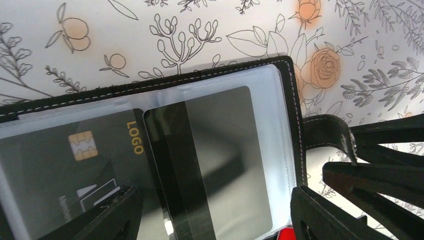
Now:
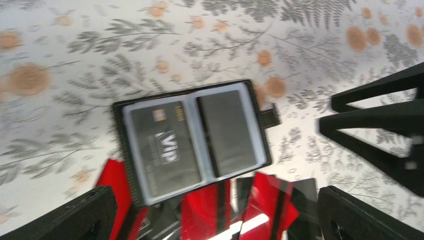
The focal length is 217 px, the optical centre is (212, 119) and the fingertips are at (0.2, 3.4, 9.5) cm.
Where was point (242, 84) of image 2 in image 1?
[270, 68]
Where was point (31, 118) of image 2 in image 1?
out of view
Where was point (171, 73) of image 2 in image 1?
[103, 49]
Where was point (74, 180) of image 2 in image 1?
out of view
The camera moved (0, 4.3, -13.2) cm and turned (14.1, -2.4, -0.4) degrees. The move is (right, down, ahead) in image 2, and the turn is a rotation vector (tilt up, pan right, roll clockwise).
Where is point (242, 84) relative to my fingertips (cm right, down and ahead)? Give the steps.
Match in image 1: (270, 68)
Lens distortion: small
Without the rotation = (270, 68) rotated by (-14.1, 2.4, 0.4) degrees = (278, 122)
Disparity in y = 122 - 84 = 38 px
Pixels from centre = 122 - 119 = 3 px
Depth = (focal length · move down - pixels from centre · move ahead) / disparity = (217 · 4.3 - 3 · (-13.2)) / 38 = (933.1 - (-39.6)) / 38 = 972.7 / 38 = 25.6 cm
Right of the camera = (x - centre x) · depth / focal length = (242 - 212) · 25.6 / 217 = 3.5 cm
Down from the camera = (y - centre y) · depth / focal length = (84 - 119) · 25.6 / 217 = -4.1 cm
From the fingertips = (right, down, depth) - fingertips = (3.5, -4.1, 25.6) - (0.2, 3.4, 9.5) = (3.3, -7.5, 16.1) cm
If I closed now, would that point be between the fingertips? no
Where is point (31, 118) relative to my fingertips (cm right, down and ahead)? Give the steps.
Match in image 1: out of view, so can't triangulate
Estimated depth ≈ 18.8 cm
Right of the camera ≈ -16.0 cm
Down from the camera ≈ -0.1 cm
From the fingertips = (right, down, depth) - fingertips = (-16.0, -0.1, 18.8) - (0.2, 3.4, 9.5) = (-16.2, -3.5, 9.3) cm
If I closed now, would that point be between the fingertips? no
